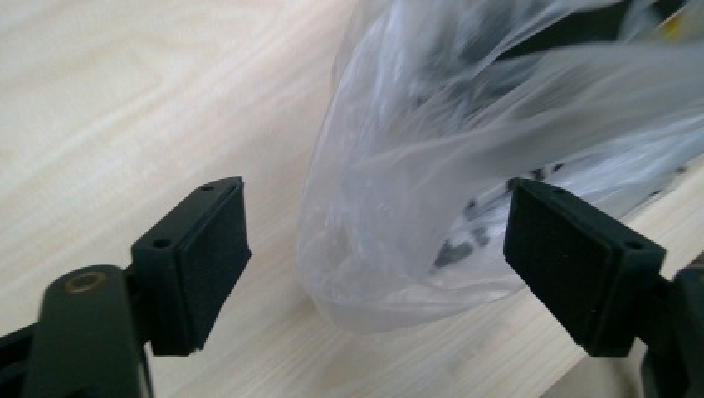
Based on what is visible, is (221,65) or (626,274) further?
(221,65)

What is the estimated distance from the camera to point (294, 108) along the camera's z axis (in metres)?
0.18

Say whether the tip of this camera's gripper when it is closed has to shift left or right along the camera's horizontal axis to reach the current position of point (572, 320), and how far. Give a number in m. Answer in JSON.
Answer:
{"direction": "right", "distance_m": 0.039}

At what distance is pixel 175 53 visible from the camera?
174 millimetres

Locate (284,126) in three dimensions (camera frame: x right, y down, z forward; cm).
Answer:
(-3.3, -3.5, 17.6)

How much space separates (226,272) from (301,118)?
0.345 feet

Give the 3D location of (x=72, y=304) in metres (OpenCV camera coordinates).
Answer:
(-0.048, 0.018, 0.062)

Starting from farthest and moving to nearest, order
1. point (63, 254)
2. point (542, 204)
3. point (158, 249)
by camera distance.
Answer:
1. point (63, 254)
2. point (542, 204)
3. point (158, 249)

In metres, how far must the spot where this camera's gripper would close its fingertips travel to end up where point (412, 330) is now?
0.08

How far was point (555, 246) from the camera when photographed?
0.08 m

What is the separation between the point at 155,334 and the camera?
72mm

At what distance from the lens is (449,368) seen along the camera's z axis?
172 millimetres

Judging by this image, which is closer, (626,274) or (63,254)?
(626,274)

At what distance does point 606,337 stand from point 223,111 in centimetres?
16.8

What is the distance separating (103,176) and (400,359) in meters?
0.16

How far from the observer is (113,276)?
2.71 inches

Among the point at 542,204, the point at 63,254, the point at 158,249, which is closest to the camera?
the point at 158,249

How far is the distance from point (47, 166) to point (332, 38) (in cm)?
14.7

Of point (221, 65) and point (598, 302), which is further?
point (221, 65)

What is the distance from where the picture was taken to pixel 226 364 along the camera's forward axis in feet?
0.53

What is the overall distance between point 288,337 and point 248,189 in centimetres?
7.1

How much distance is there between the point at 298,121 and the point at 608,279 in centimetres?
14.3

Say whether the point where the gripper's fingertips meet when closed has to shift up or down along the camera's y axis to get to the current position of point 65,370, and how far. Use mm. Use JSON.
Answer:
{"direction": "down", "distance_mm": 16}

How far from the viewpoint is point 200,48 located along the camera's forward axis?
17.6 cm

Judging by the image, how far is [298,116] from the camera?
0.18 metres

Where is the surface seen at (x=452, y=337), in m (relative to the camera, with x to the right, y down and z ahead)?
(0.048, 0.067, 0.174)

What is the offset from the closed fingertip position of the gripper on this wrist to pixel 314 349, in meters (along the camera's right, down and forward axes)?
(-0.027, 0.062, 0.052)
